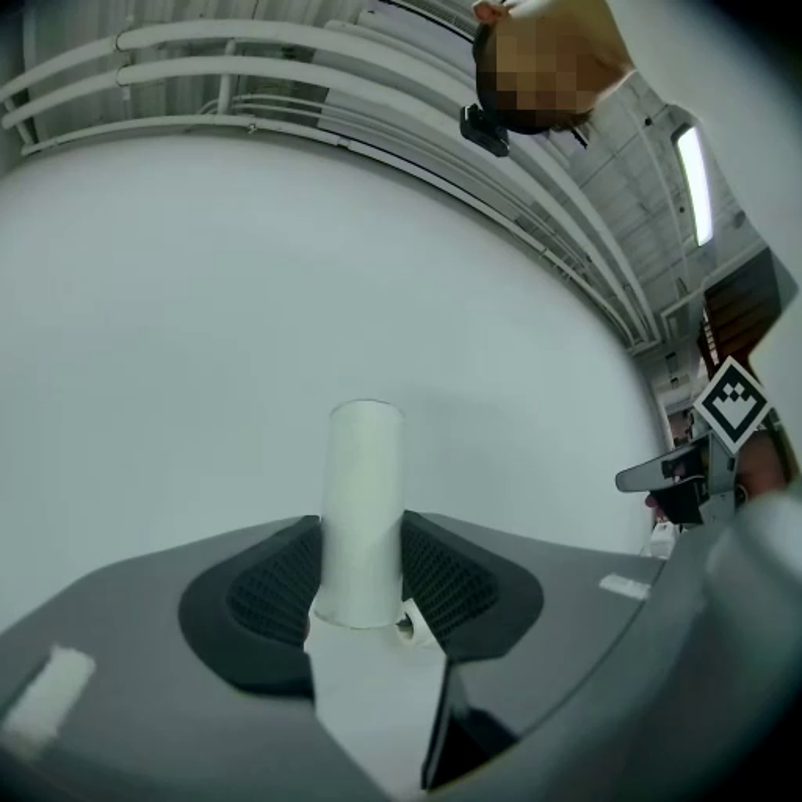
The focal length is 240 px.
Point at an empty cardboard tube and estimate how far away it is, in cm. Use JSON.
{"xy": [365, 509], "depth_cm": 10.5}
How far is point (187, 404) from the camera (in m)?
0.293
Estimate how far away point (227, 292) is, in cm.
37.3
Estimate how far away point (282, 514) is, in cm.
29.8
